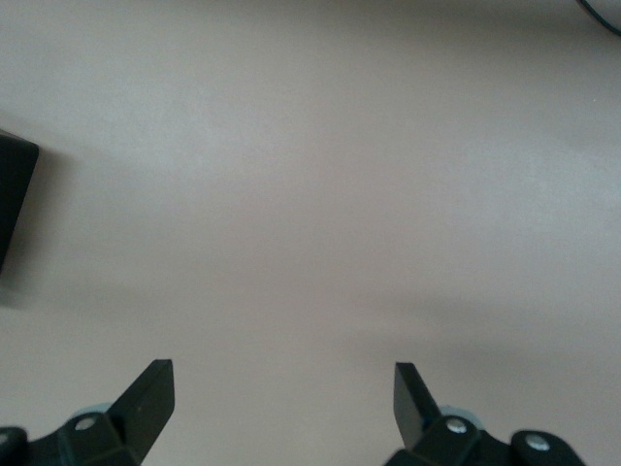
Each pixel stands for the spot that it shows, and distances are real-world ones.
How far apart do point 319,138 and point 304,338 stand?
0.296m

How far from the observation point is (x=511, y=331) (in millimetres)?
558

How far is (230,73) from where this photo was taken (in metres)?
0.537

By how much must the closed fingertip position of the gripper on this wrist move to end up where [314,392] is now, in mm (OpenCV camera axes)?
(14, 180, 404)

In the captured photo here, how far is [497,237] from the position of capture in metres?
0.548

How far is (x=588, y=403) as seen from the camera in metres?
0.563

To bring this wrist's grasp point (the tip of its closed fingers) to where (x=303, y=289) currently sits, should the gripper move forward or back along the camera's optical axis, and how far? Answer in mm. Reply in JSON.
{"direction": "forward", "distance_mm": 394}

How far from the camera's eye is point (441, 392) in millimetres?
565

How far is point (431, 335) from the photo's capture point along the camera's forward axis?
559 millimetres

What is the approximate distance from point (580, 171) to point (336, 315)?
16.25 inches

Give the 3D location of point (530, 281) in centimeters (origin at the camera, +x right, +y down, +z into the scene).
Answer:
(32.2, 6.9, 55.2)

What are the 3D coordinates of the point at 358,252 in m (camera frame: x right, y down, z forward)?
(0.067, 0.027, 0.553)

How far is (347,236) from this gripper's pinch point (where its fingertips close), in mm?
397

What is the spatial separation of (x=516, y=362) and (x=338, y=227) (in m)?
0.338

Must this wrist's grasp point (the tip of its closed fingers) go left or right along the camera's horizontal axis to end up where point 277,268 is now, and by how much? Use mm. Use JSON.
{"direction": "left", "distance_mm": 41}

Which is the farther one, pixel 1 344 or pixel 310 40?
pixel 1 344

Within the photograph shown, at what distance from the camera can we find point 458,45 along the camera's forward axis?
529 mm

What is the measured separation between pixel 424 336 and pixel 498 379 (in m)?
0.131

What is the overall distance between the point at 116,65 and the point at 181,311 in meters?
0.371

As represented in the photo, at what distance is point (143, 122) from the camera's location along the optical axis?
544mm

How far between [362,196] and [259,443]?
408 mm

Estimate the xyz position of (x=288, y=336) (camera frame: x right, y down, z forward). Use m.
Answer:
(-0.036, 0.153, 0.563)

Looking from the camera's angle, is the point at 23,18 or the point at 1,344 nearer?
the point at 23,18

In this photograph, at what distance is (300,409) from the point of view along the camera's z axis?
570 mm
